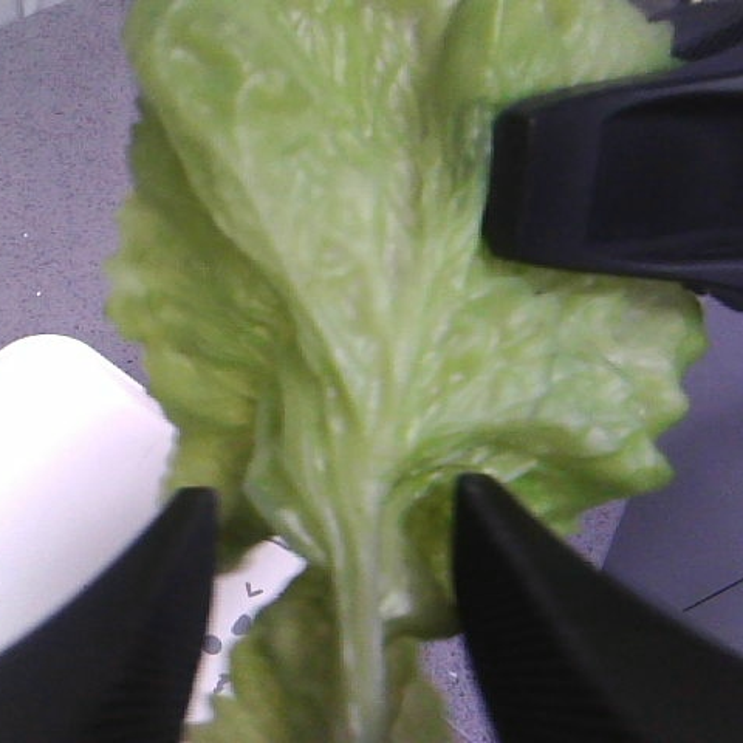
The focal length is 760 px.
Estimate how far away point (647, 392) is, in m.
0.134
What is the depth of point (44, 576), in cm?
40.0
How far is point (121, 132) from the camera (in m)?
0.632
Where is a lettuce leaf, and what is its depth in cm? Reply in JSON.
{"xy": [345, 356], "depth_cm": 11.0}
